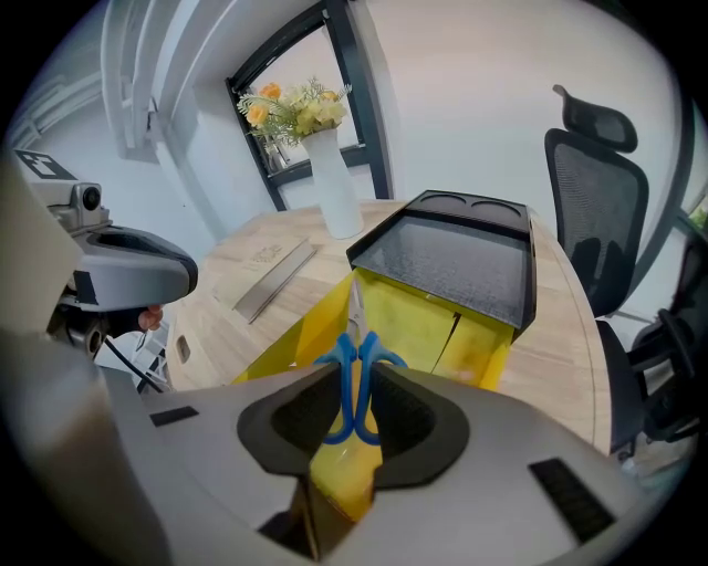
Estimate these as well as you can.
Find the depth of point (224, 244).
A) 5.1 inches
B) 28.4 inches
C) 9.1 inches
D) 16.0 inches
B
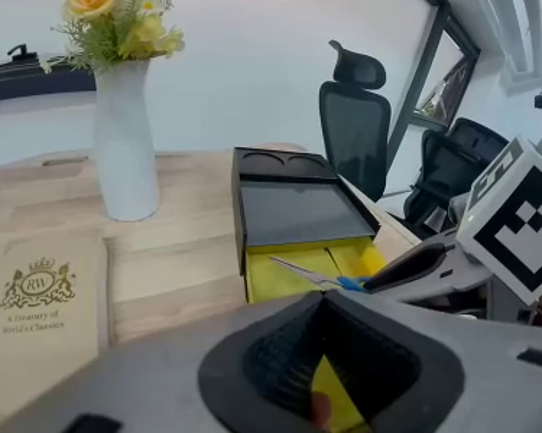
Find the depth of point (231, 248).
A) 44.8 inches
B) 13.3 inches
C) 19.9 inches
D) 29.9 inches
B
